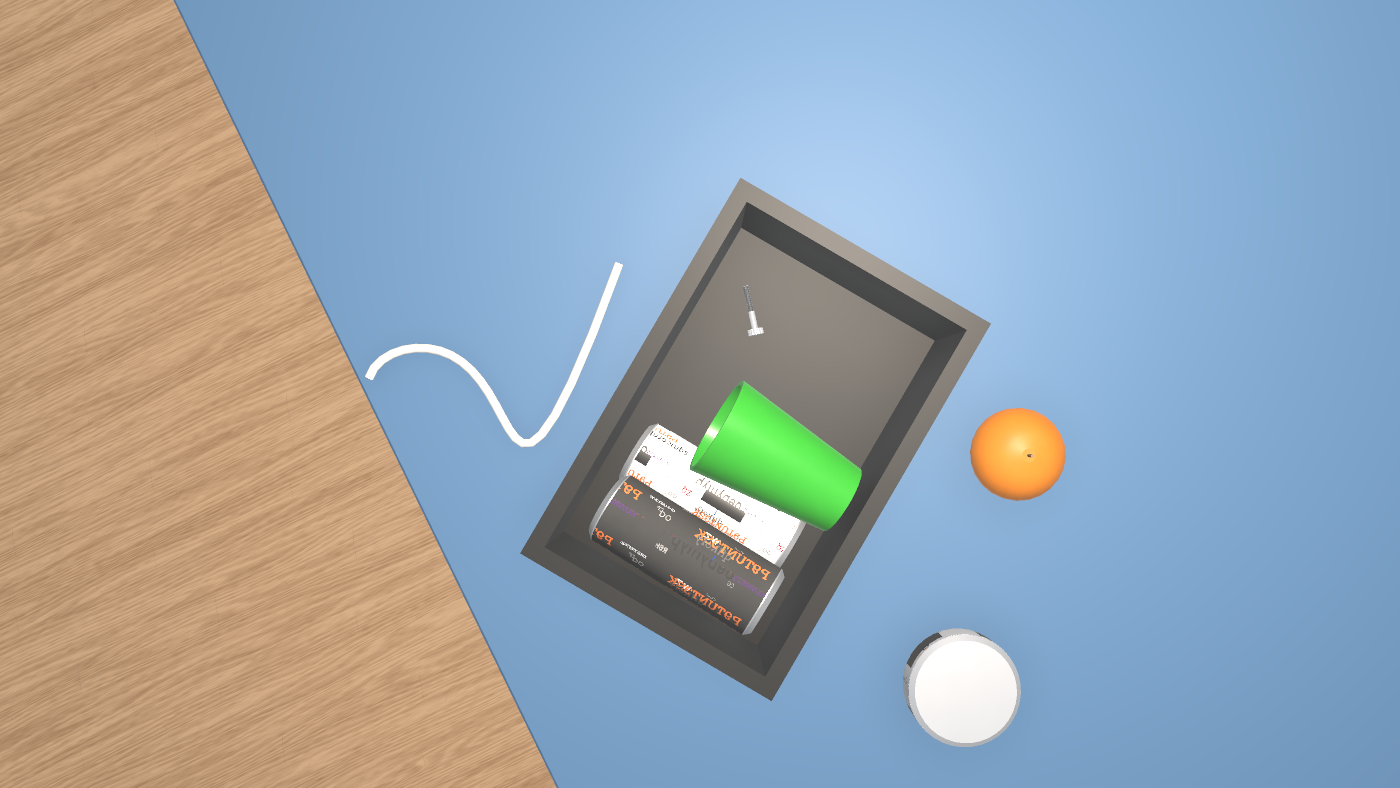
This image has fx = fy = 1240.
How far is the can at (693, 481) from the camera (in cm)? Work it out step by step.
True span ≈ 13.3 cm
Edge pixels: (633, 448), (796, 538)
Apparent span = √((796 - 633)² + (538 - 448)²) = 186 px
Distance = focal length · true span / apparent span = 1240 · 13.3 / 186 = 88.7 cm
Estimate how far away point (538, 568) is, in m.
0.967
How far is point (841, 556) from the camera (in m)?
0.848
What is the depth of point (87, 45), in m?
1.762
